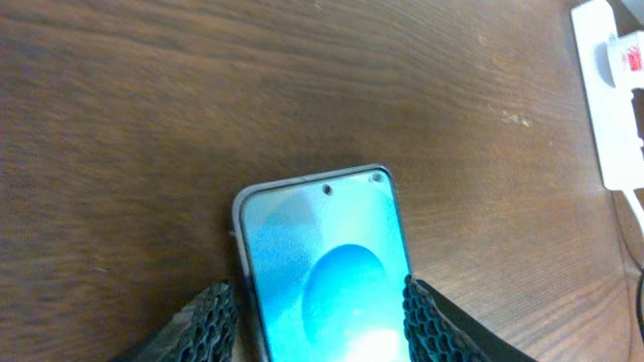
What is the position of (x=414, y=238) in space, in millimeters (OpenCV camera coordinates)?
(43, 27, 156)

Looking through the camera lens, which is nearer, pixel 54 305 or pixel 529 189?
pixel 54 305

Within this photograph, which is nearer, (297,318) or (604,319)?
(297,318)

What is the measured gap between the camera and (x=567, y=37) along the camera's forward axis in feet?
1.128

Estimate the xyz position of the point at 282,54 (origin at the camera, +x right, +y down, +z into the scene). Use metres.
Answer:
(-0.016, -0.050, 0.127)

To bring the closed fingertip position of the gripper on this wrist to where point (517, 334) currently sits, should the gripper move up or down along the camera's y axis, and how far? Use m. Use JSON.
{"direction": "down", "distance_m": 0.060}

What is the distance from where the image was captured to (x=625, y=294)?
1.085ft

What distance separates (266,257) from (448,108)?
144 millimetres

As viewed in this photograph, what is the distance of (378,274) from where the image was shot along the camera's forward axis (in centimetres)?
12.3

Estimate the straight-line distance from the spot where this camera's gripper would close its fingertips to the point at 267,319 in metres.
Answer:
0.017

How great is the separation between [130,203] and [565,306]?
29.5cm

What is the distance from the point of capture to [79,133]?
86 mm

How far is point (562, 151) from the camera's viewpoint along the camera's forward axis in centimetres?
28.8

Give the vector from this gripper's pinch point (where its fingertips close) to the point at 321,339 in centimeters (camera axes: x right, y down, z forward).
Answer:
(0.0, 1.8, 1.1)

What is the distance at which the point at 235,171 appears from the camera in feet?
0.360

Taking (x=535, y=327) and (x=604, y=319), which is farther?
(x=604, y=319)

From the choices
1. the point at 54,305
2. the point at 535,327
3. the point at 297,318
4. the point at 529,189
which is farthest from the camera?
the point at 529,189

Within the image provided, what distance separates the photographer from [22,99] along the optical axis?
0.080 metres

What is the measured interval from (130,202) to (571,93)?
0.393 metres

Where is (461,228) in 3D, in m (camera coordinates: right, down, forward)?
(0.076, 0.026, 0.180)

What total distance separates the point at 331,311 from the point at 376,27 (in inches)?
5.30

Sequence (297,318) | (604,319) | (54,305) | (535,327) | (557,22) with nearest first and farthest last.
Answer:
1. (54,305)
2. (297,318)
3. (535,327)
4. (604,319)
5. (557,22)

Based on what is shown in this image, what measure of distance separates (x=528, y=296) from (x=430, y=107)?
144 mm

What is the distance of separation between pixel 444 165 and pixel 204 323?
147mm

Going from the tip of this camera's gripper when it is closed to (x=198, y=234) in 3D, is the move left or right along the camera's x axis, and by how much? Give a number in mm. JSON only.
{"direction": "left", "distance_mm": 37}

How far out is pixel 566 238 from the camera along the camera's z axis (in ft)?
0.866

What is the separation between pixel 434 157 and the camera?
0.575 ft
